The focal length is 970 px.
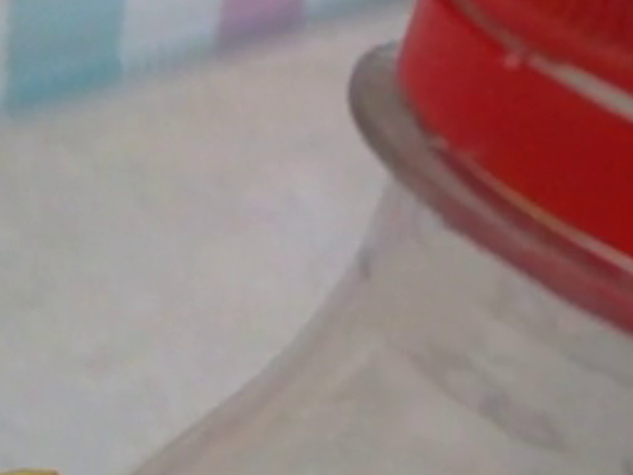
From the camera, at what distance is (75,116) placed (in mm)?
658

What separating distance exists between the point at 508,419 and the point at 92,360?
514 millimetres

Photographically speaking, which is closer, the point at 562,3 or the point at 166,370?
the point at 562,3

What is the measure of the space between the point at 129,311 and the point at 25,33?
20.6cm

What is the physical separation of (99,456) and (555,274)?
0.497m

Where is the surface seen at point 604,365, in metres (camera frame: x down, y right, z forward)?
(0.008, 0.018, 0.061)

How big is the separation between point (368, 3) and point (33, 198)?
366 mm

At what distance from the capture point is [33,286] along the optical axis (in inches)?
22.57

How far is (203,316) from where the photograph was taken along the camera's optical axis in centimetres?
59.1

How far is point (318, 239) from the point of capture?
0.649 metres

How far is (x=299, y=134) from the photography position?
702 mm

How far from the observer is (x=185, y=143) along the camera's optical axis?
0.670m

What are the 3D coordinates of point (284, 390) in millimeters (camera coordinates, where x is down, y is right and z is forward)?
(11, -2, 75)

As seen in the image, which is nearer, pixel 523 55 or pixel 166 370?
pixel 523 55

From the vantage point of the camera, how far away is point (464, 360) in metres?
0.066

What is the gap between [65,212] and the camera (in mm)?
610

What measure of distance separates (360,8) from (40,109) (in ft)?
1.006

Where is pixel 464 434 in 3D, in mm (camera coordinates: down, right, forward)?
(13, 10, 66)

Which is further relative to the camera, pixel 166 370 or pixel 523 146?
pixel 166 370

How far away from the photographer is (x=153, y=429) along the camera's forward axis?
0.541 m

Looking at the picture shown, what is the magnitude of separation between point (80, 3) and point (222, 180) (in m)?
0.155
